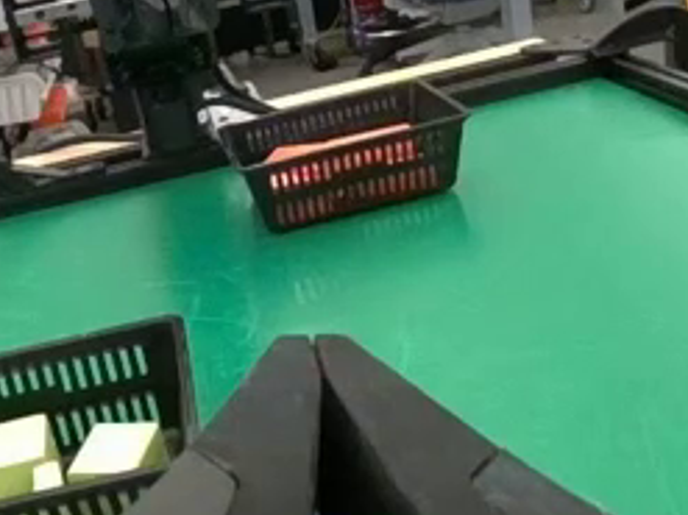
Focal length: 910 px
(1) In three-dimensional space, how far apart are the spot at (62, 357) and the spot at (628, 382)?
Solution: approx 23.6 centimetres
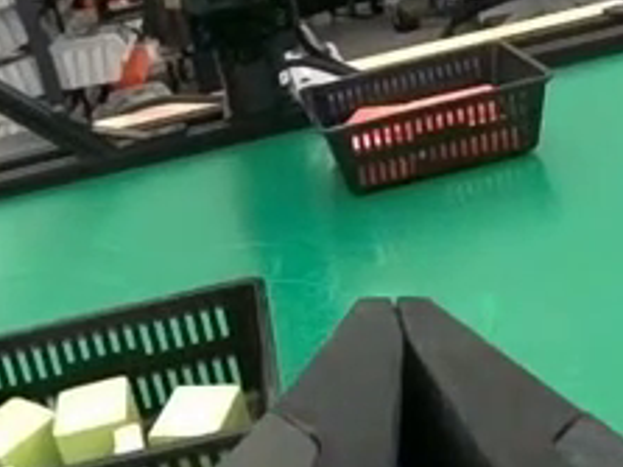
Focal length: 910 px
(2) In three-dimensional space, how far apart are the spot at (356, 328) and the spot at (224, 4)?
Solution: approx 44.9 centimetres
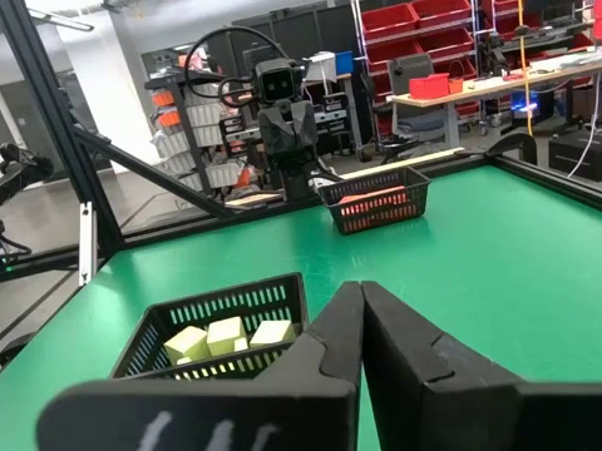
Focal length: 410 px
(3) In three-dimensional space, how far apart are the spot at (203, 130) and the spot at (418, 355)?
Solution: approx 290.6 centimetres
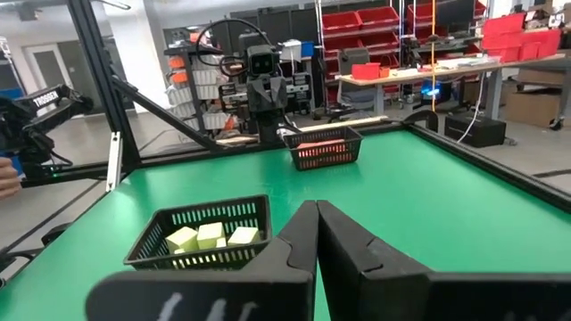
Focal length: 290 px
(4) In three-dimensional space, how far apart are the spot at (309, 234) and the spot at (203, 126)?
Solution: approx 289.2 centimetres
